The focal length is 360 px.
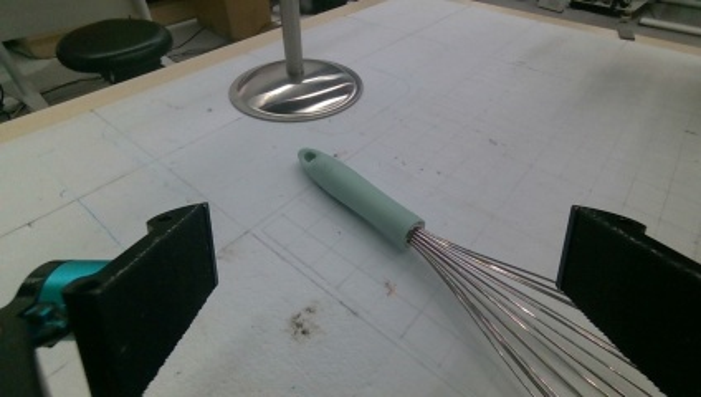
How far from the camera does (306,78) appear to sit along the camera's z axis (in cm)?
40.5

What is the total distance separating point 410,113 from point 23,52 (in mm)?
2603

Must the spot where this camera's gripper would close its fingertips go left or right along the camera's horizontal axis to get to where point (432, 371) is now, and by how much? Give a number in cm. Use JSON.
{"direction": "right", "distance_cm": 3.2}

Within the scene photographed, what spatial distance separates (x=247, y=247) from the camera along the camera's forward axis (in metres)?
0.241

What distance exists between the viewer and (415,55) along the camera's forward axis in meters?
0.487

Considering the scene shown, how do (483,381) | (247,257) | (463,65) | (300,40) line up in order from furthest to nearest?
1. (463,65)
2. (300,40)
3. (247,257)
4. (483,381)

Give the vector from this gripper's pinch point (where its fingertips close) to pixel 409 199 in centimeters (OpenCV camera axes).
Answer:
(3.5, -0.7, 16.4)

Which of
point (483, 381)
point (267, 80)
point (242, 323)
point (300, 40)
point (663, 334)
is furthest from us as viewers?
point (267, 80)

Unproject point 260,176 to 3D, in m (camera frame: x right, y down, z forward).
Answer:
(-0.074, -0.019, 0.295)

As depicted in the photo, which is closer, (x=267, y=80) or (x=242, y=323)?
(x=242, y=323)

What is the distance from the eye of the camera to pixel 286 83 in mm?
397

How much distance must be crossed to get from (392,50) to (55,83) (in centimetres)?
210.1

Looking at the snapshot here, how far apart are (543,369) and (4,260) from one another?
32.9cm

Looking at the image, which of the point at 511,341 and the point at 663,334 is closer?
the point at 663,334

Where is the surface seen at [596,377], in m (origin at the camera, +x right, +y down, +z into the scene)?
(0.125, 0.091, 0.182)

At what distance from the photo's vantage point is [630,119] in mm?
370

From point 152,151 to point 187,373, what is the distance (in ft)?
0.692

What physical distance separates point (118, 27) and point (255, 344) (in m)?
1.317

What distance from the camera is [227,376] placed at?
0.180 metres

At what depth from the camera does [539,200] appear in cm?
27.8

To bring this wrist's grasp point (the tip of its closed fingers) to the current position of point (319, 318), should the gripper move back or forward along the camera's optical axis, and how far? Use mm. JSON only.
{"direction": "forward", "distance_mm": 90}

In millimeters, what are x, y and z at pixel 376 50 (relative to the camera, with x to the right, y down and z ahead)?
(35, -206, 498)

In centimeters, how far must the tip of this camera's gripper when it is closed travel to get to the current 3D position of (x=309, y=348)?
11.0

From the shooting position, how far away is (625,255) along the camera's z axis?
7.4 centimetres

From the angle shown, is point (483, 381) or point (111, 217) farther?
point (111, 217)

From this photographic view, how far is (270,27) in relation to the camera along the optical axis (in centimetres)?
221.9

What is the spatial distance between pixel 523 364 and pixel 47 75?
252.4 cm
